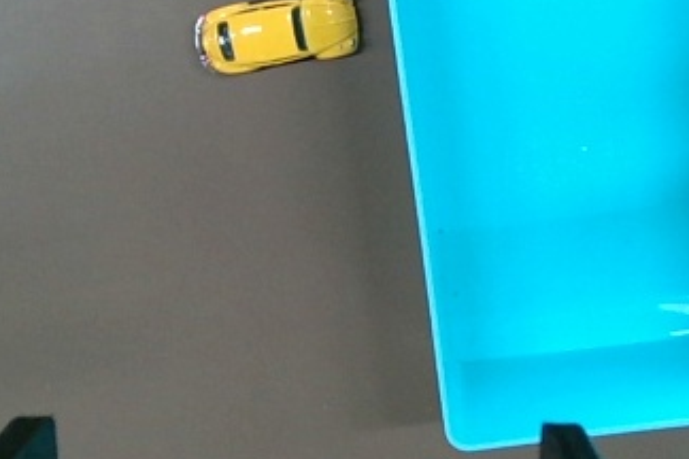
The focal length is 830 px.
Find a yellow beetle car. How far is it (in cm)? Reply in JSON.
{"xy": [249, 37], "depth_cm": 54.0}
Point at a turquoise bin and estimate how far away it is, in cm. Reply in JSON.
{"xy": [613, 69], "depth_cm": 56.5}
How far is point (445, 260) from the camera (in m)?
0.596
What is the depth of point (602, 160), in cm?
57.6
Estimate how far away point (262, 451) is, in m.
0.629
